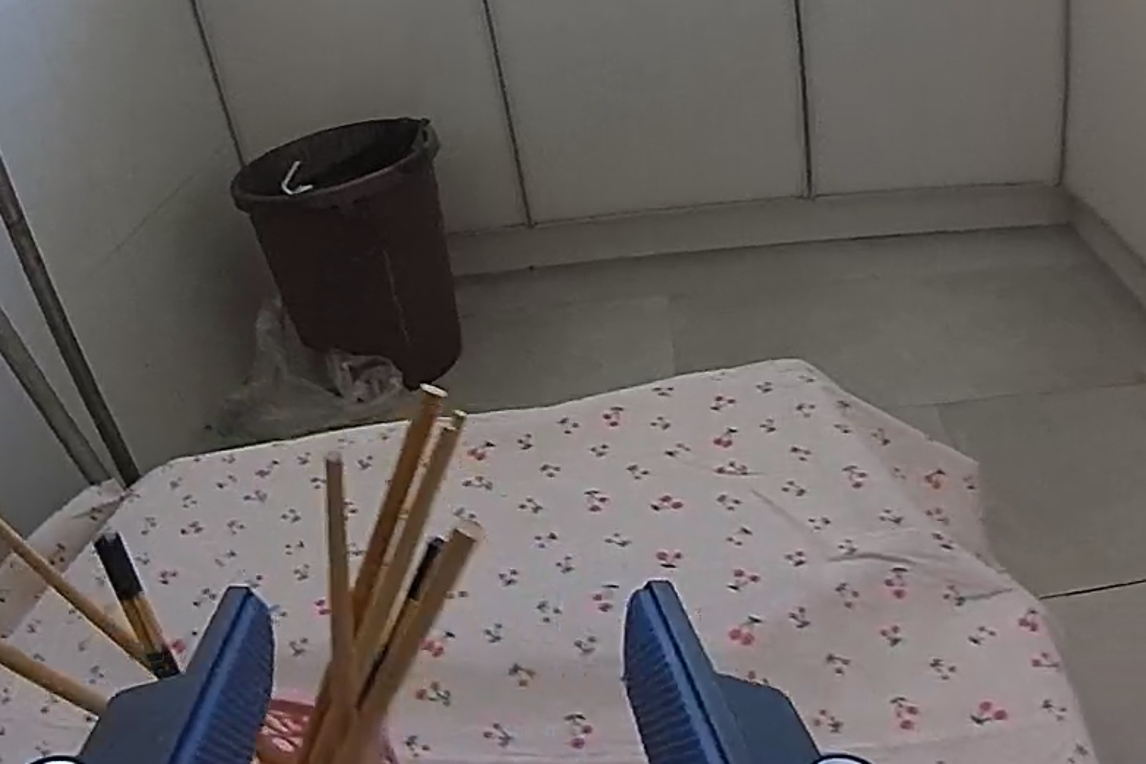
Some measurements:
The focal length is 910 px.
1. Drag the dark bin seen at column 340, row 202 horizontally toward the nearest side edge of the frame. Which of its sides is at the front, left or right?
Left.
2. Pushing the dark bin seen at column 340, row 202 rightward: does that bring it nearer the image centre?
Yes.
